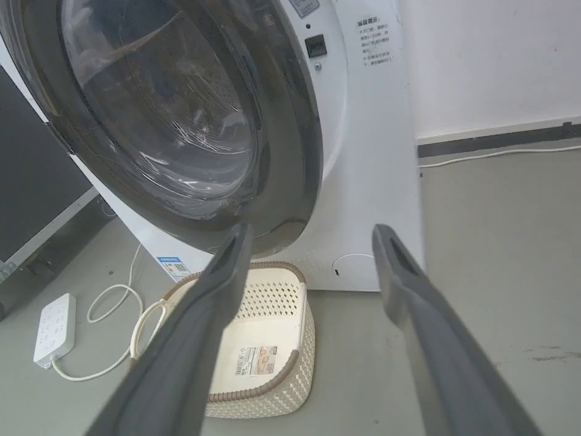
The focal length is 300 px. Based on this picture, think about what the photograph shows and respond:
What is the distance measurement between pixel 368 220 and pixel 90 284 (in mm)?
984

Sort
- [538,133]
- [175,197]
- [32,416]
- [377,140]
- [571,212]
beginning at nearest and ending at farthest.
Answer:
[377,140] < [175,197] < [571,212] < [32,416] < [538,133]

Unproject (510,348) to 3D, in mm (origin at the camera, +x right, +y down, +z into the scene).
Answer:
(357, 212, 465)

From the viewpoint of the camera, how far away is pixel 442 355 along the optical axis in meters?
0.07

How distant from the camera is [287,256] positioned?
1.944 feet

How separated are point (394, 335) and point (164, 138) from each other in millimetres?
540

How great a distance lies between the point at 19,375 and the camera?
2.606 ft

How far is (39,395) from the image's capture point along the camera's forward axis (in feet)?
2.35

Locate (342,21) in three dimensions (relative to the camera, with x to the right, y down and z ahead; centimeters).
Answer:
(5.4, -20.4, 30.6)

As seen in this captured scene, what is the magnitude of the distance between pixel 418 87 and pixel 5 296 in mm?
1555

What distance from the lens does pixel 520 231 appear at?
61.8 cm

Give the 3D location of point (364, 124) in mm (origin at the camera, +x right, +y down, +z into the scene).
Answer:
(92, -117, 372)

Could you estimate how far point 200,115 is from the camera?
47.0 cm

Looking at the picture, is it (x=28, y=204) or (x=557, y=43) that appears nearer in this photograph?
(x=557, y=43)

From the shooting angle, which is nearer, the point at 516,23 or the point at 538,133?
the point at 516,23

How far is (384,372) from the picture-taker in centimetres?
50.7

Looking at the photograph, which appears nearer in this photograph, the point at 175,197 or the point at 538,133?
the point at 175,197

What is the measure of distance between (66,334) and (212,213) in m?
0.66

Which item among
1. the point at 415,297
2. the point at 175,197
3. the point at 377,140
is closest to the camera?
the point at 415,297

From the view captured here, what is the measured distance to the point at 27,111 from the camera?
102.1 centimetres

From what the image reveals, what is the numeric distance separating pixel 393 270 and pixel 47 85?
1.896ft

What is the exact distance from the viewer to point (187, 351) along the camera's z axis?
67 mm

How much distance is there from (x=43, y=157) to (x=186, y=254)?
2.626ft
